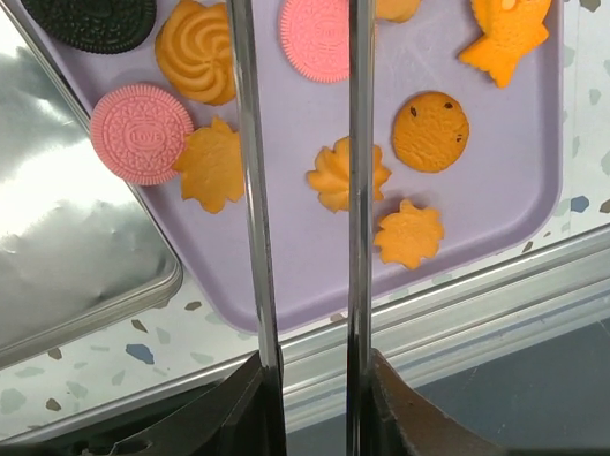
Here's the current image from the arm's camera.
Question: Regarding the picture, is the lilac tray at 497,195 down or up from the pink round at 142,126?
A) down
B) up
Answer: A

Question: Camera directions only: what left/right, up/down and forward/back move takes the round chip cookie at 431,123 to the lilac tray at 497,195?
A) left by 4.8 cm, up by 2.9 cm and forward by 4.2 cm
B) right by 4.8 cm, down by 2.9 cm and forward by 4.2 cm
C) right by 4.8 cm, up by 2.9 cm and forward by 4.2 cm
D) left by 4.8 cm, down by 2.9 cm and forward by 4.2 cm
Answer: B

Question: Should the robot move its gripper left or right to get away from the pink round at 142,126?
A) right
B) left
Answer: A

